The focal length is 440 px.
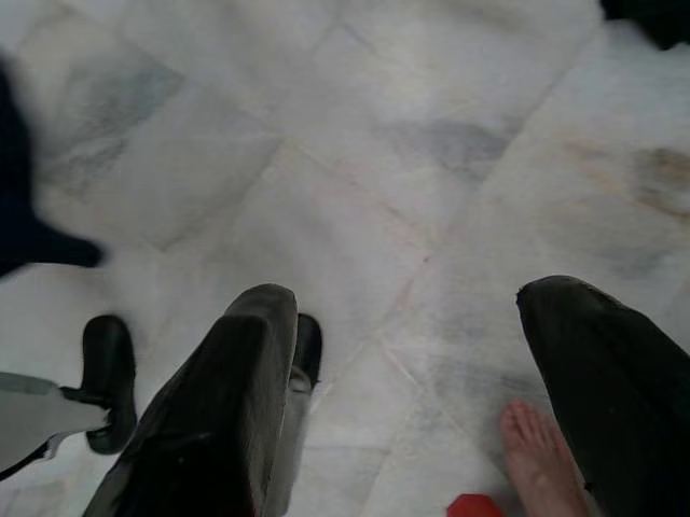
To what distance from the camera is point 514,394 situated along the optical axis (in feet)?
2.08

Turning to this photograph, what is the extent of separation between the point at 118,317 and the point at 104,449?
0.19m

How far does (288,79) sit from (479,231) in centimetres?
35.3

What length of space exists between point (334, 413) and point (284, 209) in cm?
31.0

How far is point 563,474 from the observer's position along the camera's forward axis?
526mm

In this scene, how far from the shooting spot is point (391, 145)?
2.053 feet

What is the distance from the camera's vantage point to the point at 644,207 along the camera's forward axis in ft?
2.11

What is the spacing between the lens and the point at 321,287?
633mm

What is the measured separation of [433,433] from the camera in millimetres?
633

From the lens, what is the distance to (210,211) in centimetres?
62.6

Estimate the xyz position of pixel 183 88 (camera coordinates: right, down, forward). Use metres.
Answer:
(-0.226, -0.233, 0.615)

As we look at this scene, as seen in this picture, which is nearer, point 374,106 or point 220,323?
point 220,323

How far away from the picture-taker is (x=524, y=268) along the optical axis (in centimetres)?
64.0

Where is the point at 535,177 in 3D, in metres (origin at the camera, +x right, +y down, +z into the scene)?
(0.283, -0.111, 0.635)

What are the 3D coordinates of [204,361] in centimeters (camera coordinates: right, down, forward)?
(-2.1, 1.7, 6.6)

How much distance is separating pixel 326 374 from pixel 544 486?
1.023 feet

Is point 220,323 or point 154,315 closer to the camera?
point 220,323

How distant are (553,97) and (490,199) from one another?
17.5 centimetres

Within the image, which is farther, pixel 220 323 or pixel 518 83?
pixel 518 83

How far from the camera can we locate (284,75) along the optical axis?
2.021ft

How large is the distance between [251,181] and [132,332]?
0.28 meters
